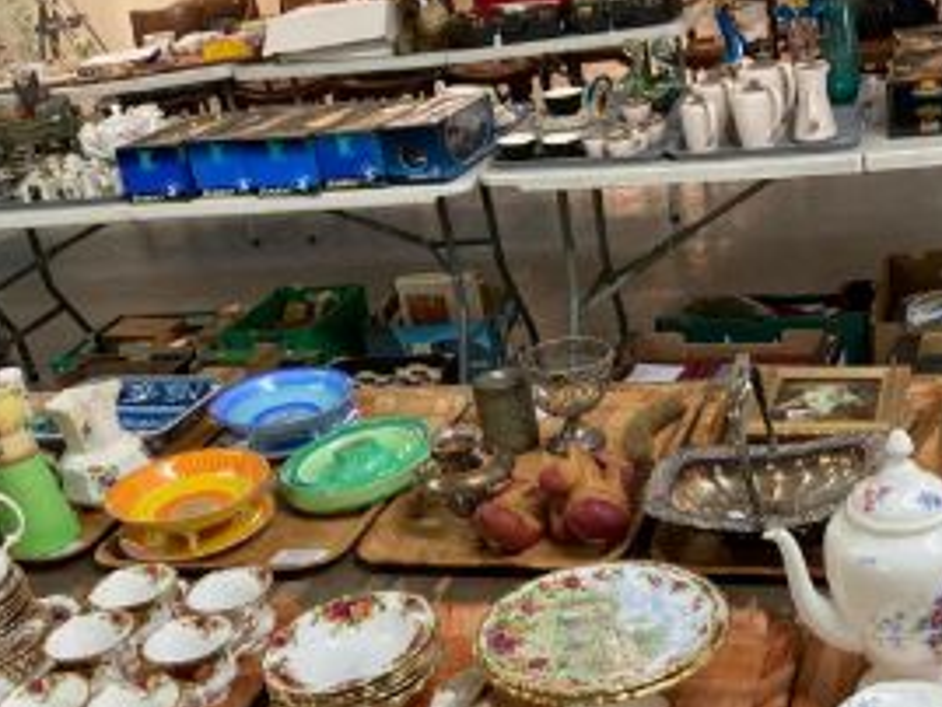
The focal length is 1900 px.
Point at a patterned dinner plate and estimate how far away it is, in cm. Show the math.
Location: (600, 631)
Endpoints: (478, 652), (726, 614)
Apparent span = sqrt((726 - 478)^2 + (652 - 614)^2) = 251 px
Actual span ≈ 20.1 cm
Distance = focal length * actual span / apparent span = 1900 * 20.1 / 251 = 152.2 cm
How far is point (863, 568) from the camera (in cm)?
140.7
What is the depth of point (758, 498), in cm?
172.5
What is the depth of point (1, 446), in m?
1.831
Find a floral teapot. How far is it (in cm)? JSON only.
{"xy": [905, 568], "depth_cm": 139.6}
